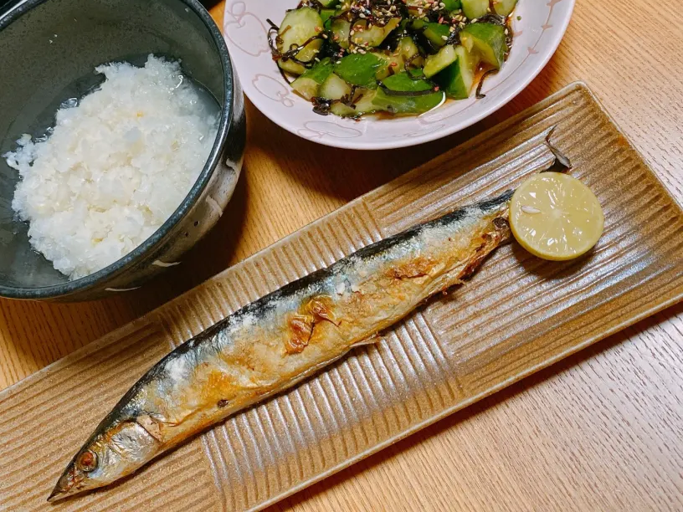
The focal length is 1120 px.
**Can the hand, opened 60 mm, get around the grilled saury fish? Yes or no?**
yes

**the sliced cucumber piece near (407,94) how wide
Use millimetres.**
17 mm

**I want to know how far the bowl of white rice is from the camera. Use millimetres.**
It's 511 mm away.

